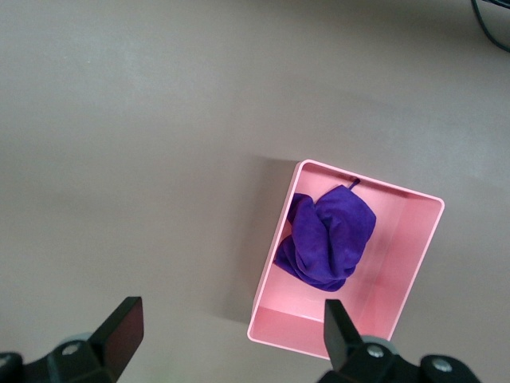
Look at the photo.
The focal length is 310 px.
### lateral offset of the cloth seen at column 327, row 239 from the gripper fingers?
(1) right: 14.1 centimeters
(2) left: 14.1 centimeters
(1)

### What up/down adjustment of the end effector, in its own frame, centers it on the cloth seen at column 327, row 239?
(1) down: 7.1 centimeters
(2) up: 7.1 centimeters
(1)

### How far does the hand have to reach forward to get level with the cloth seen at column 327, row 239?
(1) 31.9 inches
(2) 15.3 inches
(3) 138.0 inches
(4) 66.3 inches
(2)

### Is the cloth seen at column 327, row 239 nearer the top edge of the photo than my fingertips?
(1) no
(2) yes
(2)

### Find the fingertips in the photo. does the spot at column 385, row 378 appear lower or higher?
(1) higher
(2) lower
(2)

